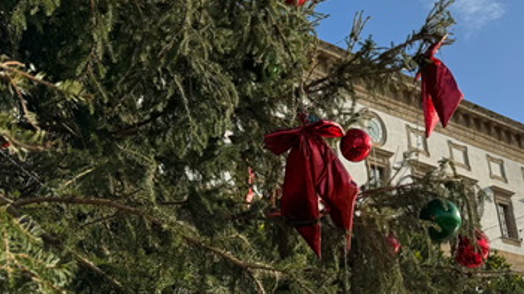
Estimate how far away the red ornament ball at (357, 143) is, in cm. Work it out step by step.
Endpoints: (356, 128), (356, 163)
Physical span ≈ 26.6 cm
Span in pixels = 163 - 128 = 35 px
Focal length ≈ 670 px
Distance = focal length × physical span / span in pixels = 670 × 26.6 / 35 = 509.2 cm
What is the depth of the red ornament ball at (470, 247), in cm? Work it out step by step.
Endpoints: (475, 230), (475, 268)
Physical span ≈ 31.5 cm
Span in pixels = 268 - 230 = 38 px
Distance = focal length × physical span / span in pixels = 670 × 31.5 / 38 = 555.4 cm
